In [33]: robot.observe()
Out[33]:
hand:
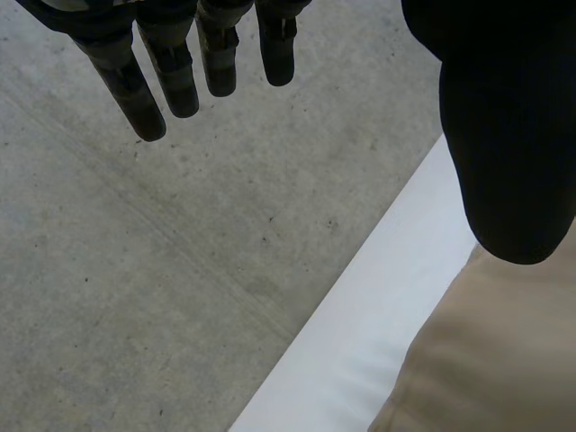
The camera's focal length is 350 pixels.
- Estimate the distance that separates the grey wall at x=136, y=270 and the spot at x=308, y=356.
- 30 cm
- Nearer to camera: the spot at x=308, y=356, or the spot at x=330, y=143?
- the spot at x=308, y=356
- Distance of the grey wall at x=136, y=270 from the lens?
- 56 cm
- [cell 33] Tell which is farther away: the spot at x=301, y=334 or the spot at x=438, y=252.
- the spot at x=301, y=334
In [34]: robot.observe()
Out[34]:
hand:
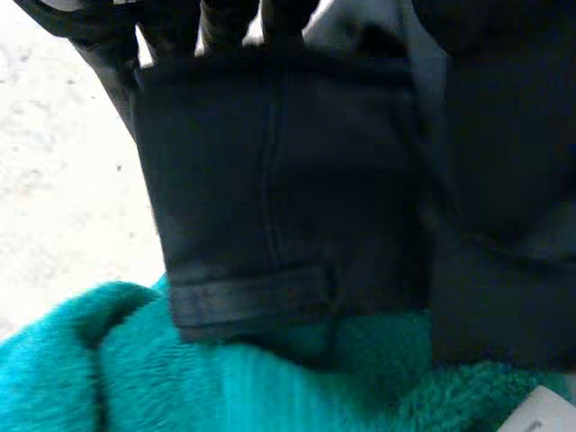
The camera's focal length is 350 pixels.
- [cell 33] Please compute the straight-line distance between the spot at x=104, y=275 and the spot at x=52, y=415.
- 20 cm
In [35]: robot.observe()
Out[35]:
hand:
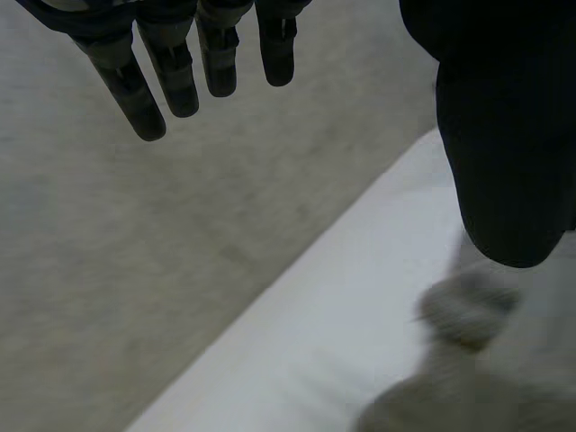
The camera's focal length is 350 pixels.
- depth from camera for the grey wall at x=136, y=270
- 62 cm
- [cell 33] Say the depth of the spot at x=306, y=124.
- 71 cm
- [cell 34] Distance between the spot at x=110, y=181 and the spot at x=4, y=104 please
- 15 cm
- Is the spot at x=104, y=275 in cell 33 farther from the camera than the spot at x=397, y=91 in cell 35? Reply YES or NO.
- NO
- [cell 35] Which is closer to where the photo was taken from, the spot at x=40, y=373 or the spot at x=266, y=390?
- the spot at x=266, y=390
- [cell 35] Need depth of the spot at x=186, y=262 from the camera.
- 66 cm
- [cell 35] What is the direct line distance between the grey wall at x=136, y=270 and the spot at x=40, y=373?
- 21 cm
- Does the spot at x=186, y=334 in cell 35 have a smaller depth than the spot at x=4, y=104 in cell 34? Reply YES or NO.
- NO
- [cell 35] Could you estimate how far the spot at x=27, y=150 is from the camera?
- 57 cm
